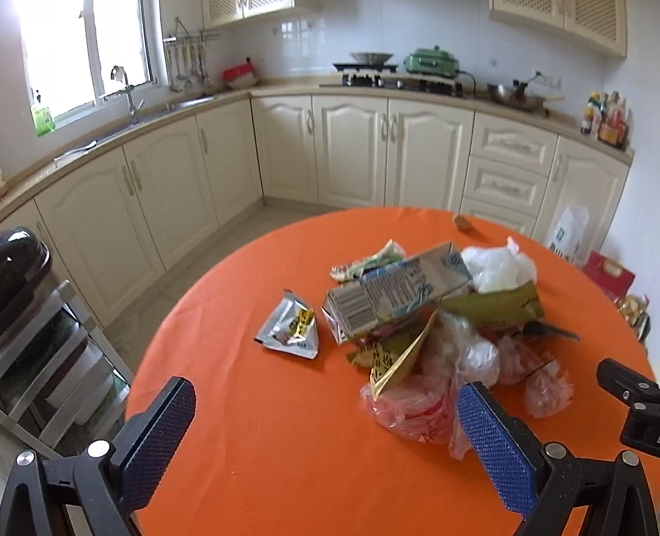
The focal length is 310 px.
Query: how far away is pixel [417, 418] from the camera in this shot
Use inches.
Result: 9.1 inches
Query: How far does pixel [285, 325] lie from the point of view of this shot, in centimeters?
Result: 33.6 centimeters
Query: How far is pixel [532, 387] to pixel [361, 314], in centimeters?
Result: 18.0 centimeters
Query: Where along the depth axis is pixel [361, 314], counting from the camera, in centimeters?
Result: 26.1 centimeters
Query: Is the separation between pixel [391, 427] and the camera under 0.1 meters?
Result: No
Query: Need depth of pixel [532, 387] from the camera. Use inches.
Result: 9.6 inches
